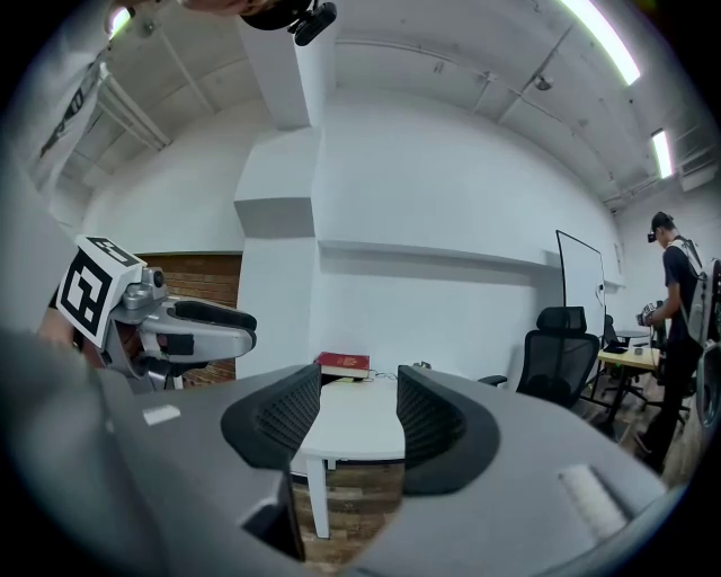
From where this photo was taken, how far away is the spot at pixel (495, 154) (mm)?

Close to 932 millimeters.

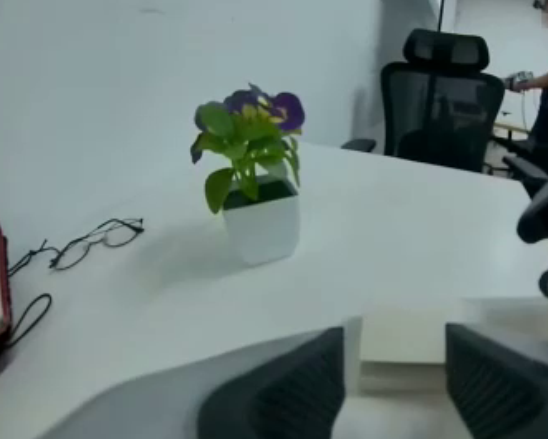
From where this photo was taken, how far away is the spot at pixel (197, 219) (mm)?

Close to 344 millimeters.

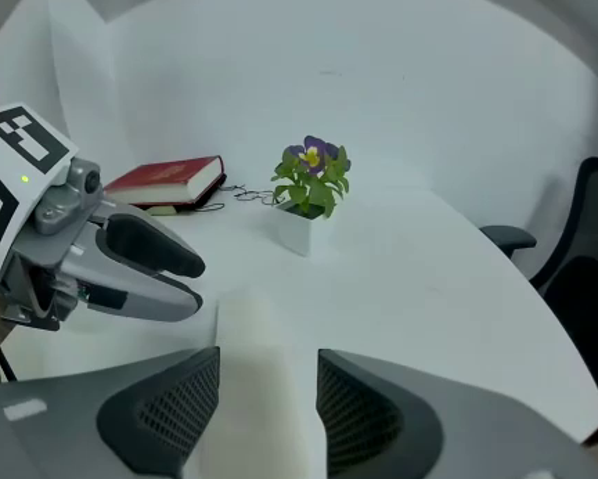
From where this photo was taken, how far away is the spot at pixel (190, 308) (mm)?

Close to 134 millimeters.

